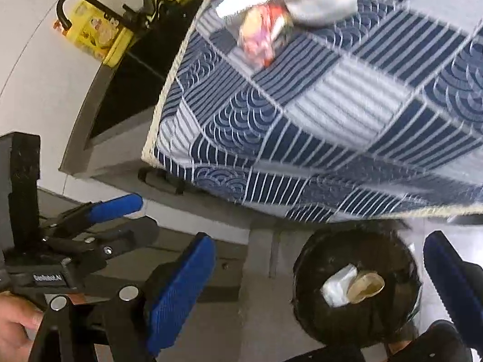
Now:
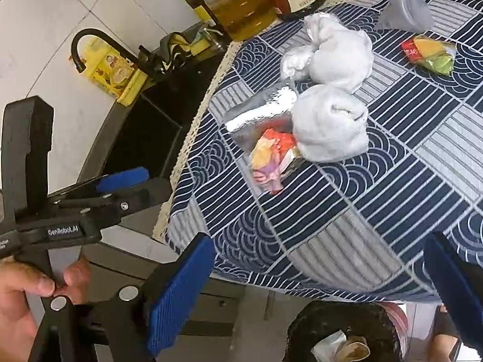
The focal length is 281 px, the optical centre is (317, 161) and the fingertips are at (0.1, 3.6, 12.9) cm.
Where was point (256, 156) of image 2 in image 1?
[247, 24]
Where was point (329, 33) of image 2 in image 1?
out of view
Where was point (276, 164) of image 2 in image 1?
[267, 30]
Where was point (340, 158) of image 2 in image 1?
[330, 17]
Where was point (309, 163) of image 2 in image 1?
[300, 30]
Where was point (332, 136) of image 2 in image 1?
out of view
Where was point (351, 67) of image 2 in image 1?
out of view
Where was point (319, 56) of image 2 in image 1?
out of view
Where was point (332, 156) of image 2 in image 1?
[323, 11]
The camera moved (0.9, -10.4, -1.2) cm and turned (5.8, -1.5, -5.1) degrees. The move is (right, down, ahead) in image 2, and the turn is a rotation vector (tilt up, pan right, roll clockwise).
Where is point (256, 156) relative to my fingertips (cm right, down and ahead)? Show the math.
Same point in image 1: (247, 24)
Lens distortion: too large to triangulate
Depth by eye ≈ 26.2 cm
Right of the camera = (x - centre x) * depth / focal length = (256 - 317) * 26.2 / 281 = -5.7 cm
Down from the camera = (y - centre y) * depth / focal length = (156 - 161) * 26.2 / 281 = -0.5 cm
Offset = (right, down, depth) - fingertips = (-5.7, -0.5, 26.2) - (0.1, 3.6, 12.9) = (-5.8, -4.1, 13.3) cm
Between the fingers? no
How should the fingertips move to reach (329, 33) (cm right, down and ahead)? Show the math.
Same point in image 1: out of view, so can't triangulate
Depth by eye ≈ 29.9 cm
Right of the camera ≈ 1.4 cm
Down from the camera ≈ -14.8 cm
Offset = (right, down, depth) - fingertips = (1.4, -14.8, 29.9) - (0.1, 3.6, 12.9) = (1.3, -18.4, 17.0) cm
Between the fingers? no
